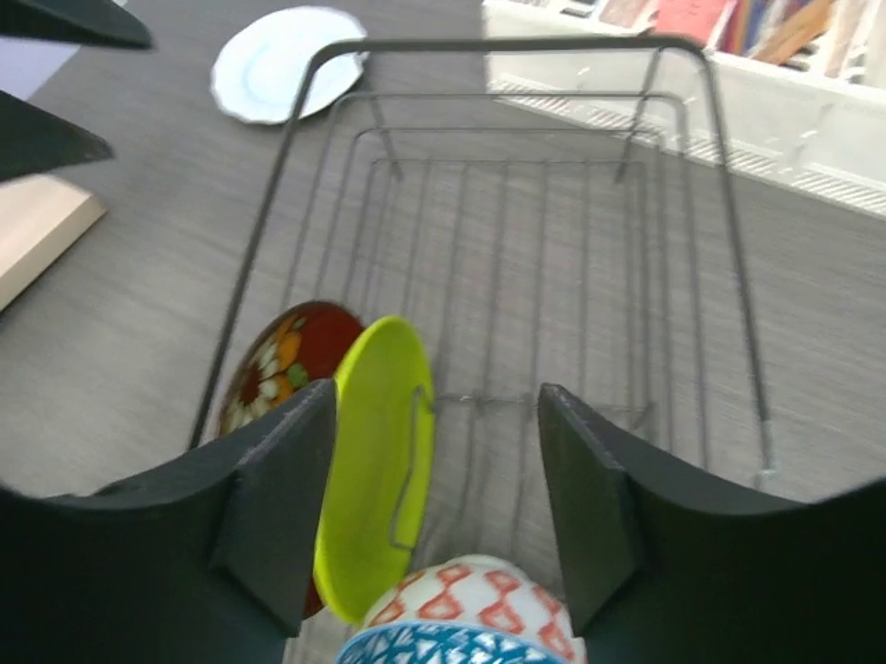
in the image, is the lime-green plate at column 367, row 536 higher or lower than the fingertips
lower

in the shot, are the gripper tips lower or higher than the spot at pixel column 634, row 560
higher

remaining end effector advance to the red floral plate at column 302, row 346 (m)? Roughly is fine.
approx. 0.08 m

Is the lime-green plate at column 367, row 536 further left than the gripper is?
yes

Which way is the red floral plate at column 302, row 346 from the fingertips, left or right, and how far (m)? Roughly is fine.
0.07 m left

